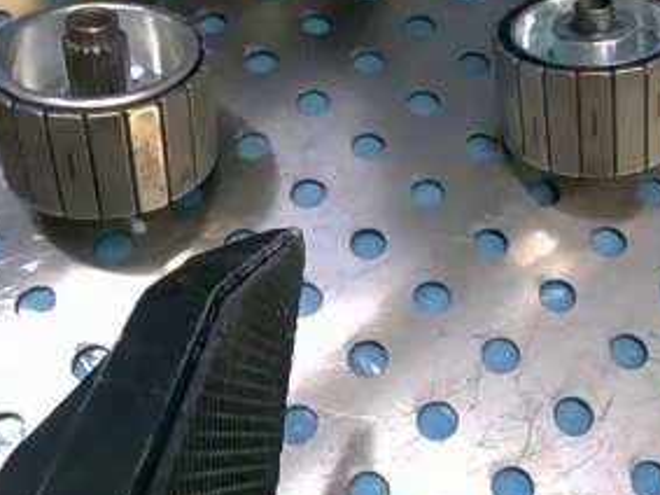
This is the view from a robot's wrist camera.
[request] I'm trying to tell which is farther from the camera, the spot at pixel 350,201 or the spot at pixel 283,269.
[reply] The spot at pixel 350,201 sits farther back.
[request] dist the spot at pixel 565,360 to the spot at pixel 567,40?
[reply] About 54mm.
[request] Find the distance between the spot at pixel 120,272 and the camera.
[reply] 157mm, roughly.
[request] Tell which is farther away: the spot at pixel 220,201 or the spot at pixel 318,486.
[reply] My answer is the spot at pixel 220,201.
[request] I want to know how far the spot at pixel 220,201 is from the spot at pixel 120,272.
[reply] That's roughly 21mm.
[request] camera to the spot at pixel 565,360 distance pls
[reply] About 146mm from the camera.
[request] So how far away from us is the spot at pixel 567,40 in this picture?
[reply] 151mm, roughly.
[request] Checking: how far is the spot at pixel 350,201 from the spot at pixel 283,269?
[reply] Roughly 65mm in a straight line.
